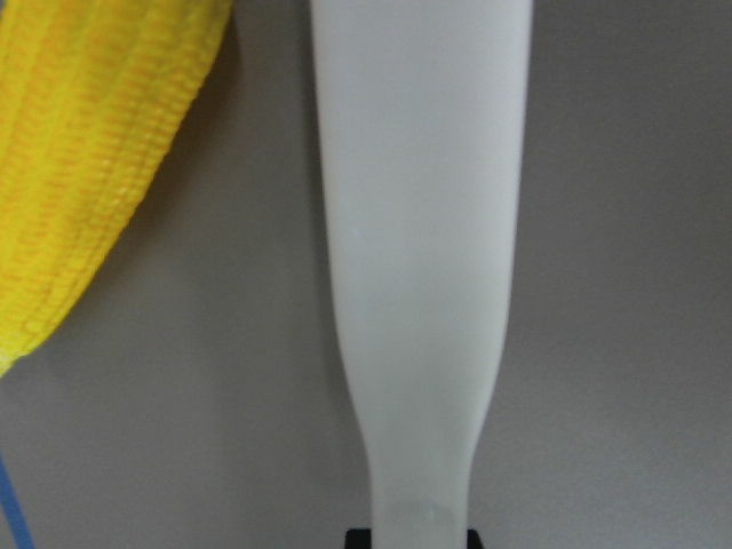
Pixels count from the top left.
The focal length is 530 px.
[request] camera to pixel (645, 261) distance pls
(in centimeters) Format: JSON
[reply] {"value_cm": 16.4}
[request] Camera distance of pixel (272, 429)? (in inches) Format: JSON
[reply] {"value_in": 7.9}
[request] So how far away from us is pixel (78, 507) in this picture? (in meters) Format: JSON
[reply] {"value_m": 0.225}
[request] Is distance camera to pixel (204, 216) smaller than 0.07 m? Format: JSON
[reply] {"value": false}
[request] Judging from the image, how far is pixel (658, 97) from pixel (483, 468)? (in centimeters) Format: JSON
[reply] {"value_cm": 13.5}
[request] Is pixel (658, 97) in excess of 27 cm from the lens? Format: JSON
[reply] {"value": false}
